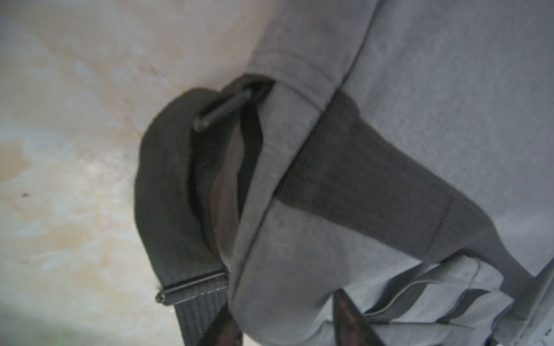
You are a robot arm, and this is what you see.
Point (x=501, y=171) has a depth from the camera of 12.4 cm.
Point (x=488, y=153) and point (x=249, y=34) sit about 15.0 cm from each other.
Of the pair point (x=228, y=324) and point (x=146, y=144), the one farther out is point (x=146, y=144).
Subtracting the depth of point (x=249, y=34) from that of point (x=488, y=153) gives 2.3 cm.
Of point (x=431, y=151) and point (x=492, y=167), the lower depth value goes to point (x=431, y=151).
